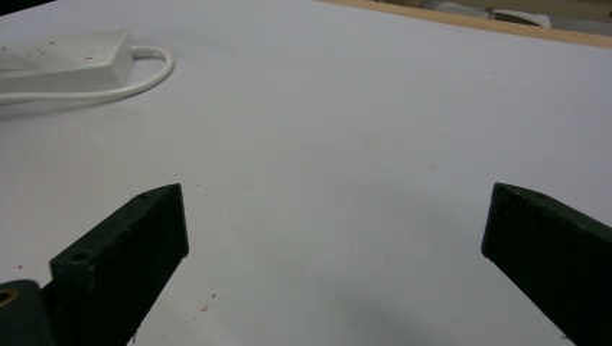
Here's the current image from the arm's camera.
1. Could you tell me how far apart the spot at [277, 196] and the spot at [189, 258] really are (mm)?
58 mm
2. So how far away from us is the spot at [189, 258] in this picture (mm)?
159 mm
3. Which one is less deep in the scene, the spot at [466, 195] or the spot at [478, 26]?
The spot at [466, 195]
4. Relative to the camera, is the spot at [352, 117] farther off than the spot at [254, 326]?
Yes
